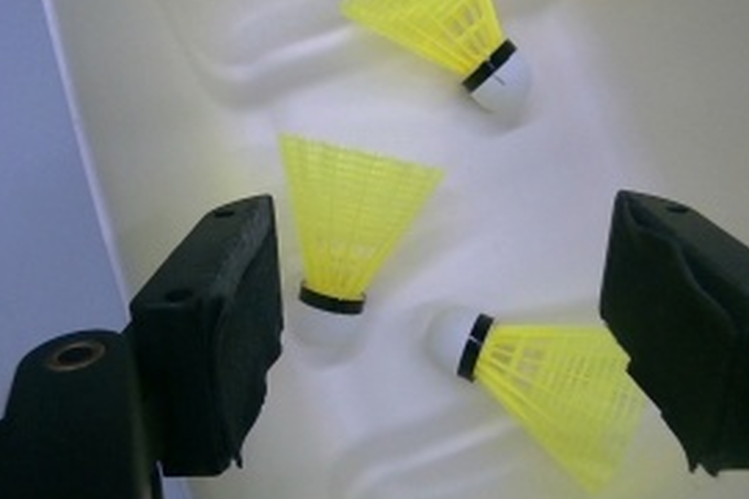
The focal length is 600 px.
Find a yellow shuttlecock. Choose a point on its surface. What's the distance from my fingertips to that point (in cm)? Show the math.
Where the fingertips would meet: pixel (428, 236), depth ≈ 10.8 cm
Yellow shuttlecock: pixel (359, 191), depth ≈ 21.4 cm
Ahead = object depth - fingertip depth = 21.4 - 10.8 = 10.6 cm
Right of the fingertips ≈ -2.0 cm
Down from the fingertips ≈ -2.1 cm
Total distance = √(ahead² + right² + down²) = √(10.6² + (-2.0)² + (-2.1)²) = 11.0 cm
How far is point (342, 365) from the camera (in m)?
0.249
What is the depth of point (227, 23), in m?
0.258
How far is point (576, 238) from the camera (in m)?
0.260
